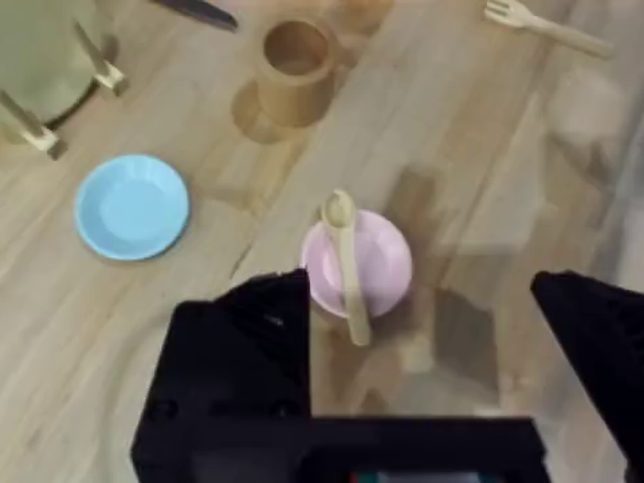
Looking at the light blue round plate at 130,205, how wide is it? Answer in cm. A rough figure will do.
~8 cm
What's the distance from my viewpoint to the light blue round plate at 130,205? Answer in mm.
~354 mm
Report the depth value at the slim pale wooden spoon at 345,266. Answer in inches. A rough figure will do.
~13 in
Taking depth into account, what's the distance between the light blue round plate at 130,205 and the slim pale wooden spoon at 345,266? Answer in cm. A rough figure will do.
~16 cm
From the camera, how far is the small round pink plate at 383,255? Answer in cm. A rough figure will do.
~35 cm
